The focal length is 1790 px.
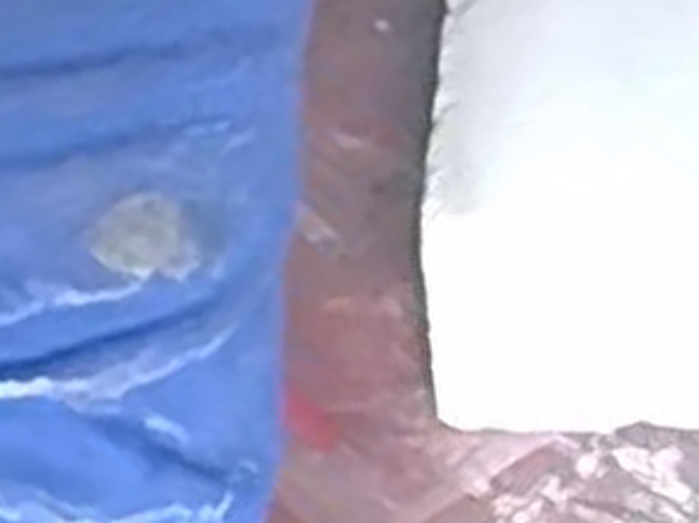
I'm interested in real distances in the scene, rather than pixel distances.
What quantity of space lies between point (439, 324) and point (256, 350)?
26.6 centimetres

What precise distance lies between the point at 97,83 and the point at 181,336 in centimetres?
4.3

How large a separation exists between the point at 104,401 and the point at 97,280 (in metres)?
0.019

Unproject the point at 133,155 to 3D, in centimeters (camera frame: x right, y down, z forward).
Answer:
(-3.4, -1.7, 28.9)

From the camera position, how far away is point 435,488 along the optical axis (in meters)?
0.585

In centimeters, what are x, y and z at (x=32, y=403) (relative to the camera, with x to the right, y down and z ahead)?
(-5.0, 2.2, 29.0)

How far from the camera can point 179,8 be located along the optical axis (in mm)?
285

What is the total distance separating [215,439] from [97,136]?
5.5cm

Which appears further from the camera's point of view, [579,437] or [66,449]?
[579,437]

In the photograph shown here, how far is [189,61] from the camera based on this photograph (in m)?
0.288

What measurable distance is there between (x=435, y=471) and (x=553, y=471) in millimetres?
39

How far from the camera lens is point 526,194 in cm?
56.8

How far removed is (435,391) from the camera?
0.599 m

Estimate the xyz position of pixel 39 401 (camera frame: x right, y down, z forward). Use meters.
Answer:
(-0.048, 0.022, 0.289)

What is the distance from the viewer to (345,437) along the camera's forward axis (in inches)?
23.65

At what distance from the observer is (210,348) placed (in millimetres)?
300

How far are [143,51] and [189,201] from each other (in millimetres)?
26

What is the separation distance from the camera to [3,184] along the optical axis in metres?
0.285

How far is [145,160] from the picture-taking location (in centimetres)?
29.0
